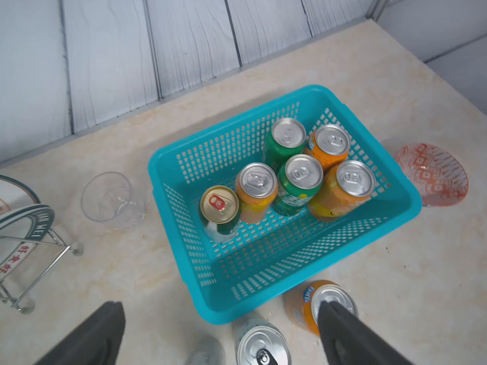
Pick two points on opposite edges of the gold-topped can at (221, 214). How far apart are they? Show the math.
Real span: about 5.7 cm
Endpoints: (199, 214), (240, 214)
Span in pixels = 240 - 199 = 41 px
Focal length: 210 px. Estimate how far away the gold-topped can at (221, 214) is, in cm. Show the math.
Depth = focal length * real span / span in pixels = 210 * 5.7 / 41 = 29.2 cm
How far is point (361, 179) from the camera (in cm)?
30.0
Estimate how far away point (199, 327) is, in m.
0.339
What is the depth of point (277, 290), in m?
0.265
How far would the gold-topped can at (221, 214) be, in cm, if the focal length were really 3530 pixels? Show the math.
Depth = focal length * real span / span in pixels = 3530 * 5.7 / 41 = 490.8 cm
